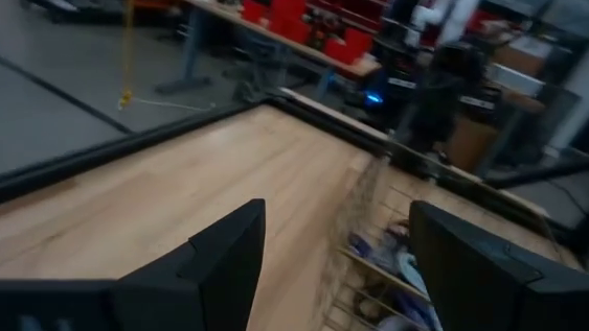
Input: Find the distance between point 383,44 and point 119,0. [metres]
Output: 2.92 m
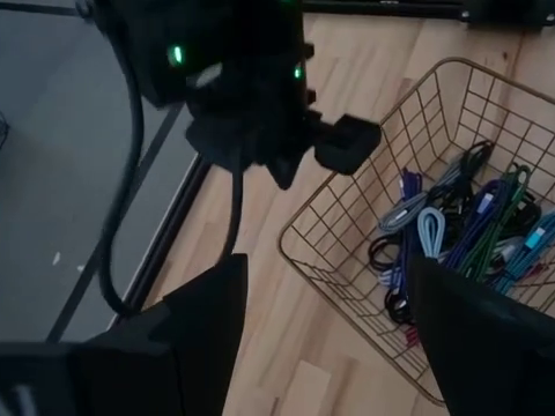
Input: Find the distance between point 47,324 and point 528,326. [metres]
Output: 2.01 m
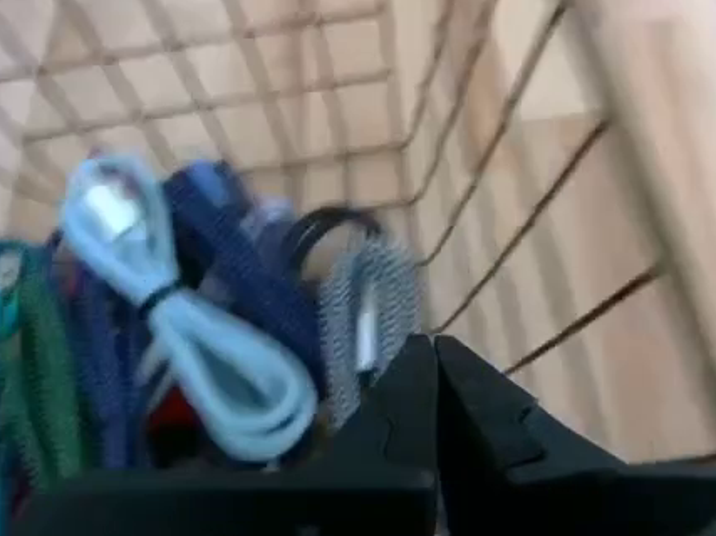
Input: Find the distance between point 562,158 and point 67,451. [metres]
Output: 0.21 m
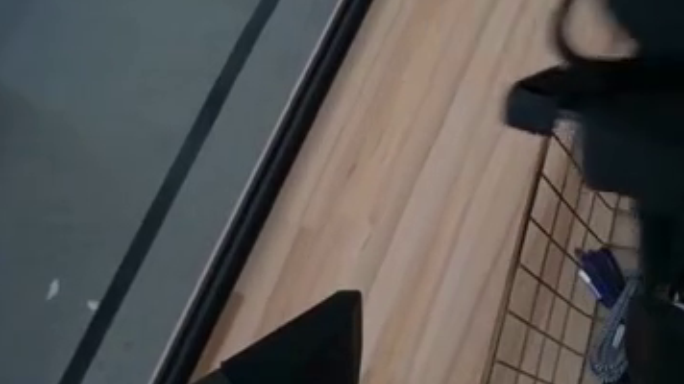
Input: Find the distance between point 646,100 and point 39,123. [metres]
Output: 2.33 m
